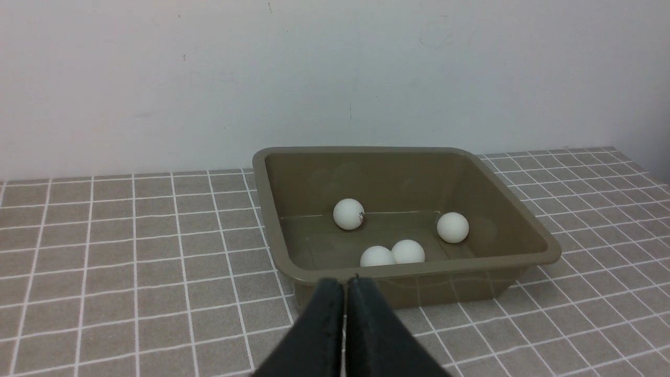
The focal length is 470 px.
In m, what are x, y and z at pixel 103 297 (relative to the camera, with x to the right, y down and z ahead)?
(-0.228, 0.101, 0.464)

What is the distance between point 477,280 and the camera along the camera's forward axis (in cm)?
49.0

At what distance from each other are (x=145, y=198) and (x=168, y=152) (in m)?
0.074

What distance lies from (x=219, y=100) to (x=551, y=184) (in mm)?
566

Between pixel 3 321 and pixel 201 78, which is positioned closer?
pixel 3 321

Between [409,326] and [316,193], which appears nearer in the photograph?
[409,326]

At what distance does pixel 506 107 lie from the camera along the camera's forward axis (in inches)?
31.30

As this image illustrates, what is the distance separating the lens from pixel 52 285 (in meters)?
0.466

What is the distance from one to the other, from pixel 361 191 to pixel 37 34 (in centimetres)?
40.4

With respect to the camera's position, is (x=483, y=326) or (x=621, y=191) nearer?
(x=483, y=326)

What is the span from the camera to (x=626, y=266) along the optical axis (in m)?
0.650

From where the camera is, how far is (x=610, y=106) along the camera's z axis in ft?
2.896

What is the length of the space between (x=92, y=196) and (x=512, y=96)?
0.644m

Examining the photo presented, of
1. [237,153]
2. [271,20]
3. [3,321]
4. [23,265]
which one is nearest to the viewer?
[3,321]

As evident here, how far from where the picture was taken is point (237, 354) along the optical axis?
436 mm

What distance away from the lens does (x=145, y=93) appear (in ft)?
1.887

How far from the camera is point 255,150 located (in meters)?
0.680

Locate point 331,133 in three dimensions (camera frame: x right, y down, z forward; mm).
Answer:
(-9, -92, 706)

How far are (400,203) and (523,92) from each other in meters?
0.316

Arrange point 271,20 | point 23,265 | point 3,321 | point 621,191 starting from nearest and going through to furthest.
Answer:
1. point 3,321
2. point 23,265
3. point 271,20
4. point 621,191

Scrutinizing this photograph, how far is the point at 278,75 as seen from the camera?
616mm

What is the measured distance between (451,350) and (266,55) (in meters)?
0.406

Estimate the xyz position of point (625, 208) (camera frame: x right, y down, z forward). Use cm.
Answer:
(47.5, 2.3, 78.4)
